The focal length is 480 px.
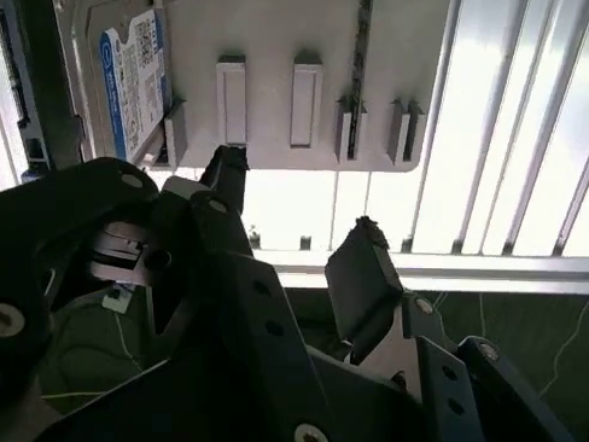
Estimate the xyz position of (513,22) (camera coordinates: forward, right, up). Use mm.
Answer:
(305, 135, 122)

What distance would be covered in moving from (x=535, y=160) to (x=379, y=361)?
0.963 feet

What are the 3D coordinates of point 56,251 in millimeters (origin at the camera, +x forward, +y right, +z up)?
(78, -40, -5)

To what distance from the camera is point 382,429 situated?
0.080m

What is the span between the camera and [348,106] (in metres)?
0.305

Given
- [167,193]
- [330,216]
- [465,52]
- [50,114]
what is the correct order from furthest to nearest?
[330,216], [465,52], [50,114], [167,193]

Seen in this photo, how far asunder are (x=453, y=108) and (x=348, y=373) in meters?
0.280

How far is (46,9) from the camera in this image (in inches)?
5.86

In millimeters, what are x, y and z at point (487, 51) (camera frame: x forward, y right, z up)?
(313, 122, 107)

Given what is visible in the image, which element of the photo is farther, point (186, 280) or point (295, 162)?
point (295, 162)

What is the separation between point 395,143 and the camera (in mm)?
315

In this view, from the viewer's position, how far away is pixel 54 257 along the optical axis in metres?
0.078

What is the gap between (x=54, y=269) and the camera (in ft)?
0.261

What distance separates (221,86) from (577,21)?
0.730ft

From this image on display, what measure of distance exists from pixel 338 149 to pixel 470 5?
0.116m

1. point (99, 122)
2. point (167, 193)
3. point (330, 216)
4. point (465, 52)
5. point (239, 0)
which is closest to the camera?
point (167, 193)

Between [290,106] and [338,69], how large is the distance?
38mm

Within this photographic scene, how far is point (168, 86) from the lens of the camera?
0.295 meters

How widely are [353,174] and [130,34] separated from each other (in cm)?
18.5

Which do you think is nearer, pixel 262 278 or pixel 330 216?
pixel 262 278

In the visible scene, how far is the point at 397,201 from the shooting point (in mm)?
364

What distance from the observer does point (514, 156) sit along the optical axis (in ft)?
1.145

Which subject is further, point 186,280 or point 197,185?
point 197,185
